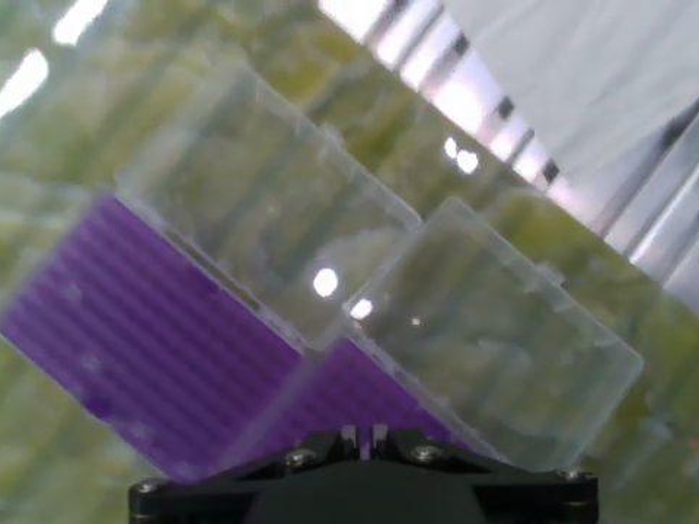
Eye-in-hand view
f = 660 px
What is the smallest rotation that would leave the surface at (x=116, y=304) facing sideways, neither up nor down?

approx. 89°

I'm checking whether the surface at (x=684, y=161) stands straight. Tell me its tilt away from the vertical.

approx. 89°

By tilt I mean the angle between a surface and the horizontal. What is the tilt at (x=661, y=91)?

approx. 1°

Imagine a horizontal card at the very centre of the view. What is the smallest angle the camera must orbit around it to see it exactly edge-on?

approx. 88°

